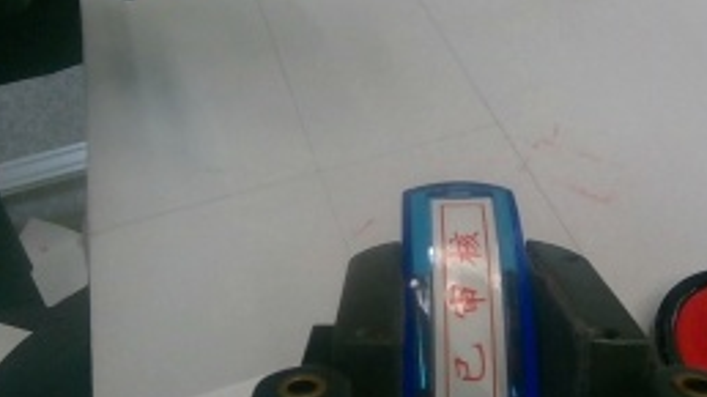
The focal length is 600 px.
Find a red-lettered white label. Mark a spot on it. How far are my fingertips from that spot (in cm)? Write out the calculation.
Where the fingertips would meet: at (456, 305), depth ≈ 11.2 cm
Red-lettered white label: at (464, 242), depth ≈ 9.3 cm
Forward = object depth - fingertip depth = 9.3 - 11.2 = -1.9 cm
Right of the fingertips ≈ 0.0 cm
Down from the fingertips ≈ -1.1 cm
Total distance = sqrt(forward^2 + right^2 + down^2) = sqrt((-1.9)^2 + 0.0^2 + (-1.1)^2) = 2.2 cm
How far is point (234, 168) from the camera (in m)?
0.28
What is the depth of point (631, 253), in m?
0.25
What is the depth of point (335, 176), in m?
0.28
